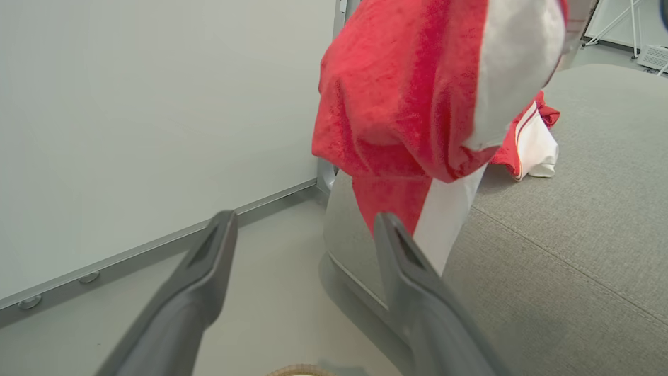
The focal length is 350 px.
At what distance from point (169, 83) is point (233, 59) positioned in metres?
0.123

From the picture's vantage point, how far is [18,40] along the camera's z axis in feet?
1.239

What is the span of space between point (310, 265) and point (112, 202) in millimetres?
415

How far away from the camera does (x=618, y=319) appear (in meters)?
0.340

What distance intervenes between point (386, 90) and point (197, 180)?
58.6 cm

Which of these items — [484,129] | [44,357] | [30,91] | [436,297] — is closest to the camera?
[436,297]

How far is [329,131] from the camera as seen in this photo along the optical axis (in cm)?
19.8

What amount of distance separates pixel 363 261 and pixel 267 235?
1.110 ft

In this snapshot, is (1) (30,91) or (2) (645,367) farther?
(1) (30,91)

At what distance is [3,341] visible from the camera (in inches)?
19.97

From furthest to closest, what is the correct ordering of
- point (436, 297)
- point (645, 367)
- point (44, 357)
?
1. point (44, 357)
2. point (645, 367)
3. point (436, 297)

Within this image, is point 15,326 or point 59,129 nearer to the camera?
point 59,129

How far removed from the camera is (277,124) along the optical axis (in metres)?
0.742

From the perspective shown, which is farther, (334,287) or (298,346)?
(334,287)

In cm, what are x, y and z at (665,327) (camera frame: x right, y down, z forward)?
(30.2, 12.7, 32.4)

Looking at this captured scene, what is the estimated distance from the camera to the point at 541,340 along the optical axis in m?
0.377

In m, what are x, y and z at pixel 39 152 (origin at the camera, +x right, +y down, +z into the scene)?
(-0.423, -0.053, 0.448)

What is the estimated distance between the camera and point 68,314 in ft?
1.871

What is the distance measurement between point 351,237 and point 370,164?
1.273ft

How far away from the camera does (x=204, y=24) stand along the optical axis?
53.8 centimetres

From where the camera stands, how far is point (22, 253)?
1.596ft

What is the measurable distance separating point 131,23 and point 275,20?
0.826 ft

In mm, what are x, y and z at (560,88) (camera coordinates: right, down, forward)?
(462, -203, 754)
